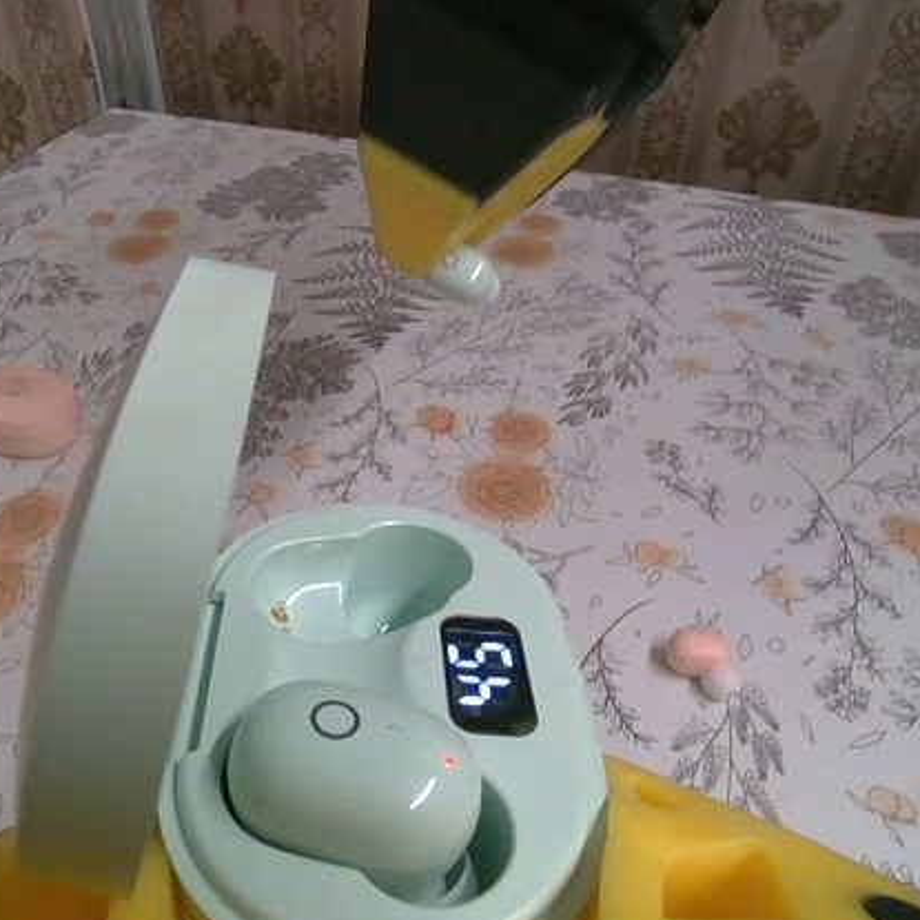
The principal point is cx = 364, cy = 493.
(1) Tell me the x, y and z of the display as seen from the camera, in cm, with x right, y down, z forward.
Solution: (1.2, 1.8, 8.4)
